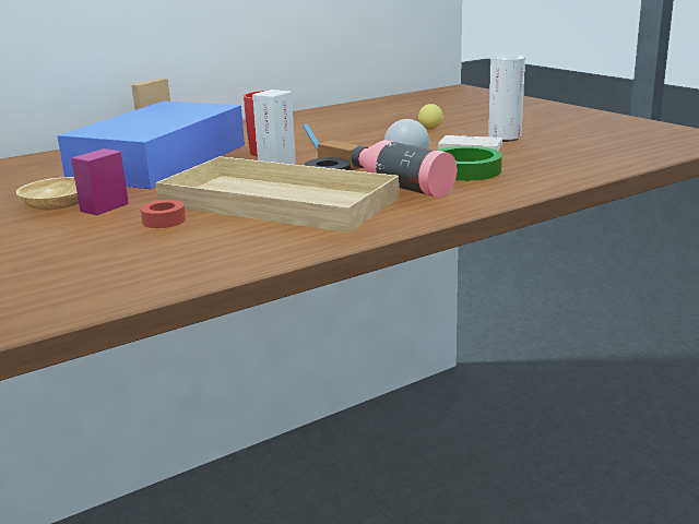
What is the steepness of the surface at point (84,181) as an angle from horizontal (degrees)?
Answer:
90°
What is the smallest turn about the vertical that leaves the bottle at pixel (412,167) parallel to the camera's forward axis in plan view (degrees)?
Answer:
44°
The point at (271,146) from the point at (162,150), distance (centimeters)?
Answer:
15.4 cm
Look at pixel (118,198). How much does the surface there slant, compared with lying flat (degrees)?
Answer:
90°
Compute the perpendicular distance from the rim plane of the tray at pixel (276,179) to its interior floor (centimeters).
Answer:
2.8 cm
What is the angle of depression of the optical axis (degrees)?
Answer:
22°
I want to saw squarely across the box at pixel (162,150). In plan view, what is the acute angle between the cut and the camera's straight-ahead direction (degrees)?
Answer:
67°
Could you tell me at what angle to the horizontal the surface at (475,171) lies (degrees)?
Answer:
90°
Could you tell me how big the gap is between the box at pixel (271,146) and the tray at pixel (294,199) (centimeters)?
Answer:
4.2 cm
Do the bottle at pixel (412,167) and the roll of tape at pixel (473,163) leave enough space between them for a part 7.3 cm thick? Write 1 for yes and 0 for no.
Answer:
0
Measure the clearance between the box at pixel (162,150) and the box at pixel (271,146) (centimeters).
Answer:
9.9 cm
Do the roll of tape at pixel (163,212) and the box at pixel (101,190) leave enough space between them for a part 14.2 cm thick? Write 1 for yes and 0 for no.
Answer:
0
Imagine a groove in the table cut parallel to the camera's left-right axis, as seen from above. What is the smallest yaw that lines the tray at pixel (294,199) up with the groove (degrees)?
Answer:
27°
